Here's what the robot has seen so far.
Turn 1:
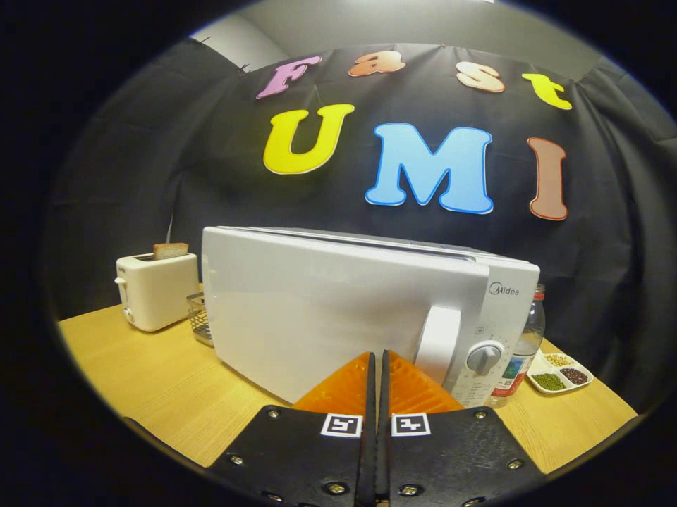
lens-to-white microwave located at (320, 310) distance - 164 millimetres
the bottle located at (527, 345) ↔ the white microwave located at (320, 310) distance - 232 millimetres
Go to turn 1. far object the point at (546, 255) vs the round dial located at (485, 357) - The point at (546, 255)
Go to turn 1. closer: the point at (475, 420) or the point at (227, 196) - The point at (475, 420)
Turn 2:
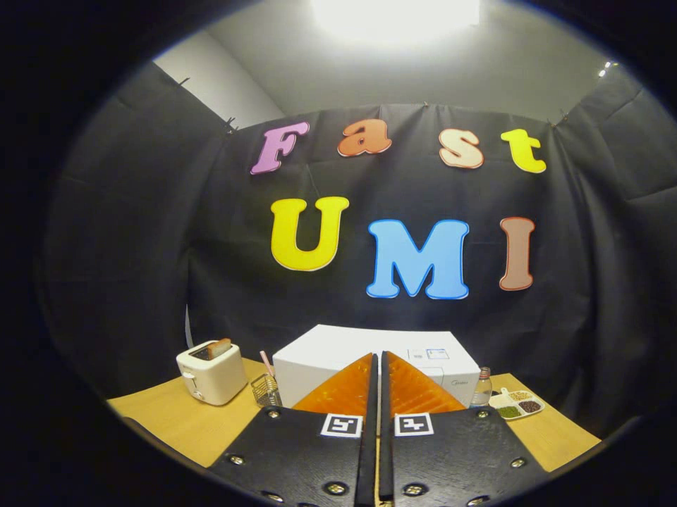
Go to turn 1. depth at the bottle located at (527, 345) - 175 millimetres
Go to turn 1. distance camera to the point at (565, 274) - 414 millimetres
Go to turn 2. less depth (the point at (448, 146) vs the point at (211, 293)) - The point at (448, 146)
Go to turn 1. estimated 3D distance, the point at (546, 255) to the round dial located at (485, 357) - 521 millimetres
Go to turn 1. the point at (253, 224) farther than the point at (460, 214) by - 204 millimetres
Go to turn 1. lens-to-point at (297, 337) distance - 180 millimetres
